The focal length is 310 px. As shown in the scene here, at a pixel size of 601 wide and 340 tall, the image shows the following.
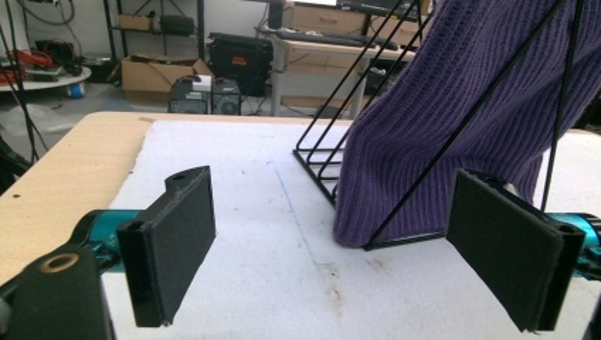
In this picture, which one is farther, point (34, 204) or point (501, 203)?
point (34, 204)

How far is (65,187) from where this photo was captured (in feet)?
0.901

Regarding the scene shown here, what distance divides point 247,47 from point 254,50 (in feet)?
0.209

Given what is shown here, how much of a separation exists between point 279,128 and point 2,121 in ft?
7.363

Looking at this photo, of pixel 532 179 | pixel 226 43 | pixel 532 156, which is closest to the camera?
pixel 532 156

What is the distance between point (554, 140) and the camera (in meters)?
0.233

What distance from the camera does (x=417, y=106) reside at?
0.564 ft

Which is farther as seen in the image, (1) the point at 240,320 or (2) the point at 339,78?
(2) the point at 339,78

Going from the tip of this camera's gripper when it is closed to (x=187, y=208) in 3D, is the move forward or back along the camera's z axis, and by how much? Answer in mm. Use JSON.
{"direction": "back", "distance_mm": 32}

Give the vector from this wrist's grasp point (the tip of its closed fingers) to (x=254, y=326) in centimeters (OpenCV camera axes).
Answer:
(-3.4, 7.4, 4.6)

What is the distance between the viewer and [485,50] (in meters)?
0.171

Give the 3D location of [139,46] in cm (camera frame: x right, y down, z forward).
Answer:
(-149.8, -115.3, 283.9)

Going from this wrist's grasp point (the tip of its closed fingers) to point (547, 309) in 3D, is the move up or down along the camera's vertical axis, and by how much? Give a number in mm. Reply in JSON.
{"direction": "down", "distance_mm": 23}

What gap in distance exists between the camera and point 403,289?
0.192m

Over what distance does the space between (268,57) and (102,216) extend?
2811 millimetres

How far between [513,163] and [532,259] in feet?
0.729

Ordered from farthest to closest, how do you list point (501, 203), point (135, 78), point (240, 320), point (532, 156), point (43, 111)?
point (135, 78)
point (43, 111)
point (532, 156)
point (240, 320)
point (501, 203)

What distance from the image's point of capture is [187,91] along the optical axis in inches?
59.56

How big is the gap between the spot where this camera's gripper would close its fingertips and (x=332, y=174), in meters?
0.201

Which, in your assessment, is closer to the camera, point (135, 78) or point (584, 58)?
point (584, 58)

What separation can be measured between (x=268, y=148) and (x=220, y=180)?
0.291ft

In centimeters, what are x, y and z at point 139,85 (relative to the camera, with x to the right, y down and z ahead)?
(-121.5, -63.6, 230.6)

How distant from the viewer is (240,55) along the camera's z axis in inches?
105.15

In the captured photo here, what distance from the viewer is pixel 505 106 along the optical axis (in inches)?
8.31

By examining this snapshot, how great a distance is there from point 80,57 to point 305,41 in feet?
7.551

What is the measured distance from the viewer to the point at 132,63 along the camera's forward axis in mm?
2234

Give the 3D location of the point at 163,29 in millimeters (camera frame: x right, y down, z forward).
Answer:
(-1169, -1202, 2605)
